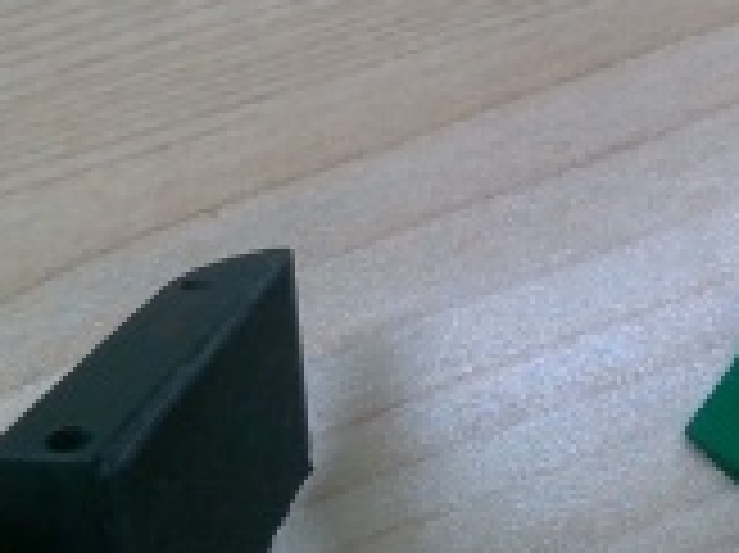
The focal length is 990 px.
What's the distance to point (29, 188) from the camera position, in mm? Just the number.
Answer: 133
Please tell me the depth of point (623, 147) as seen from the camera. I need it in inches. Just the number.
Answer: 4.5
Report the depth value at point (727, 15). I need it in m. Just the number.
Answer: 0.116
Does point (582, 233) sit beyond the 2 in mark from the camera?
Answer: Yep.
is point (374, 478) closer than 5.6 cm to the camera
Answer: Nope.
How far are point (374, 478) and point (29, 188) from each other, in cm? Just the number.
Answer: 5.8
